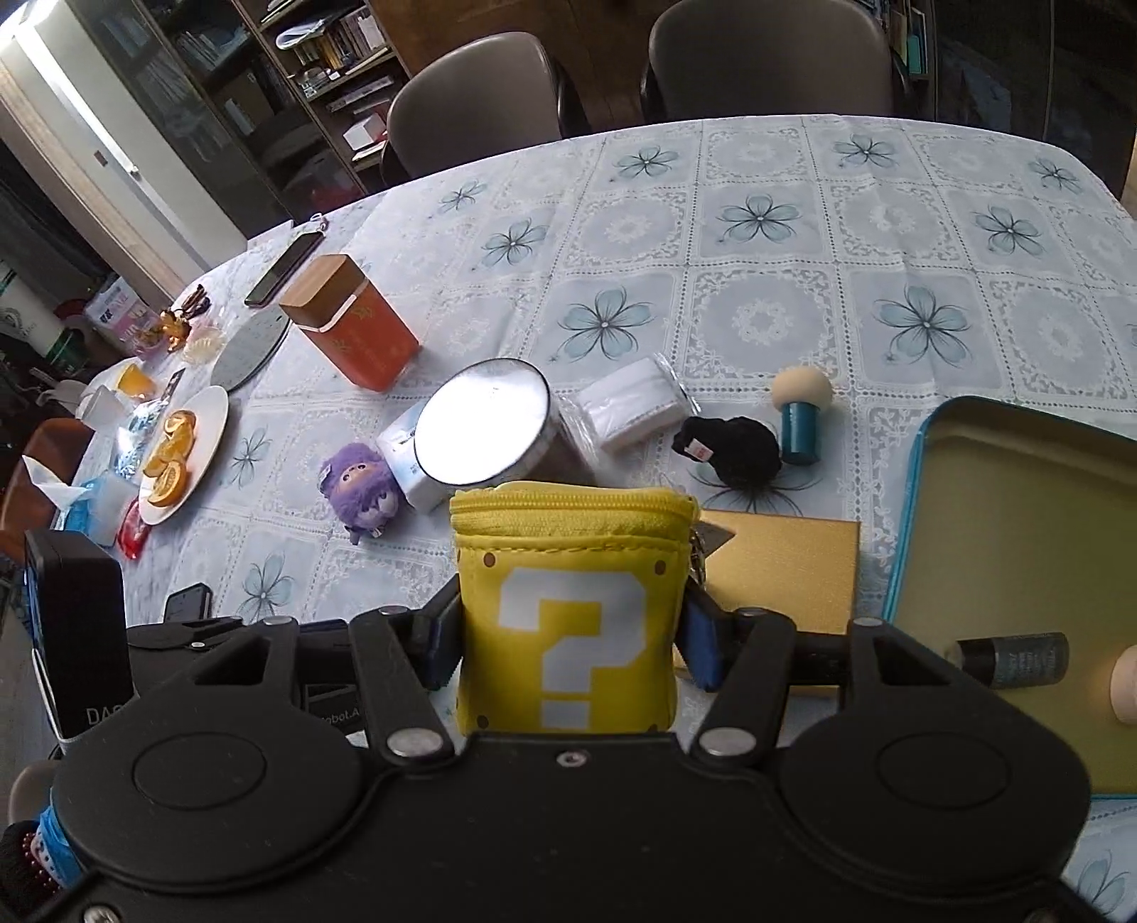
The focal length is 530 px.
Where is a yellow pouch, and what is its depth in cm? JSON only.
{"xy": [574, 578], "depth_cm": 10.5}
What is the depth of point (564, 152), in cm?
61.0
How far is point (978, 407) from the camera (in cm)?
24.3
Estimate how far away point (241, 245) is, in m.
2.18
